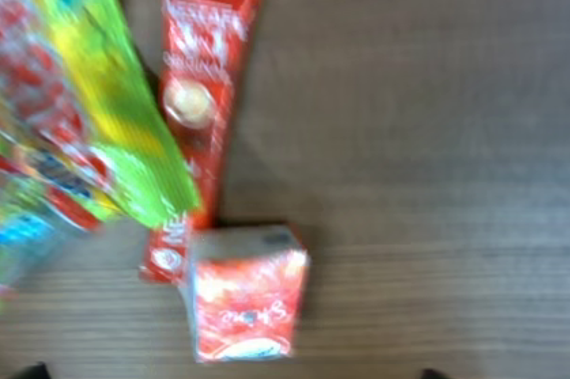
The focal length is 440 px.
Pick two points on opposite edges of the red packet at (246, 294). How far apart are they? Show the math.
Actual span ≈ 6.7 cm
Edge pixels: (243, 228), (250, 359)
Span in pixels = √((250 − 243)² + (359 − 228)²) = 131 px
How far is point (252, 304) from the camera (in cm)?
20.5
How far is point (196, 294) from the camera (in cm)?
19.8
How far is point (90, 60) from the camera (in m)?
0.169
